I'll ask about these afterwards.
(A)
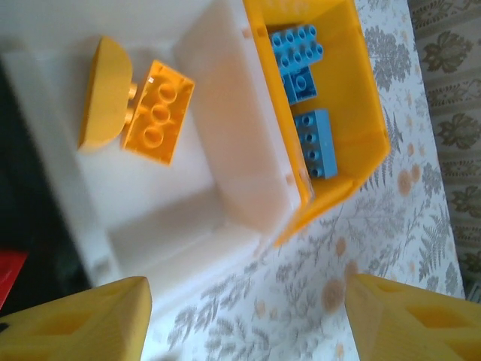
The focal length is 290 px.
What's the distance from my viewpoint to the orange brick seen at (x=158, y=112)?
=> 19.0 centimetres
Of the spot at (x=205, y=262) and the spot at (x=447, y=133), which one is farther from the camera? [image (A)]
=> The spot at (x=447, y=133)
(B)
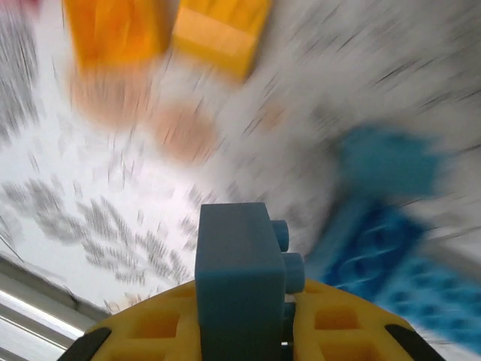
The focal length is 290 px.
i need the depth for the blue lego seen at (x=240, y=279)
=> 6.2 centimetres
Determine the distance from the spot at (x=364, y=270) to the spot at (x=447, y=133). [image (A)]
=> 35.0 centimetres
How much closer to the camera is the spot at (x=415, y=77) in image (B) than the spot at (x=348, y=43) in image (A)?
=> 11.1 centimetres
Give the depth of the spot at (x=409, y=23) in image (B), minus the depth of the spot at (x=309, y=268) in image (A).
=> -18.4 centimetres
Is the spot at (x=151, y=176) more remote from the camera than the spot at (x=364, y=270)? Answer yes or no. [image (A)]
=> No
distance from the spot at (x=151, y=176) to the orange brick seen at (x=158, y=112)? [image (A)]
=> 4.5 centimetres
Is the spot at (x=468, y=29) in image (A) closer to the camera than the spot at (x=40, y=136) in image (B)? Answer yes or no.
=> No
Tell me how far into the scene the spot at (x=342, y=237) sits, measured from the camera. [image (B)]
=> 13.0 centimetres
